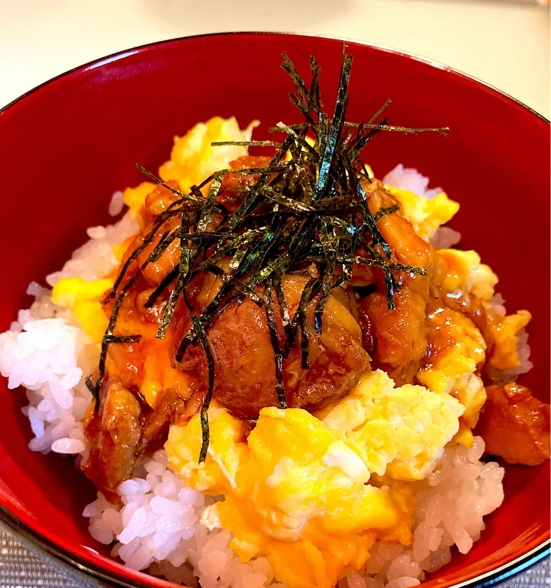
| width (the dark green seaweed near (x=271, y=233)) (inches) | 2.7 |
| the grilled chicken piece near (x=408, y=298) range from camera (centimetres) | 18.4 |
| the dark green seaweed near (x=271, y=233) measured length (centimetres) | 9.7 |
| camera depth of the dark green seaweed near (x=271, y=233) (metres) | 0.180 |
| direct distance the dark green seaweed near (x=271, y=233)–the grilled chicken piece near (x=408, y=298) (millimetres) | 35 |
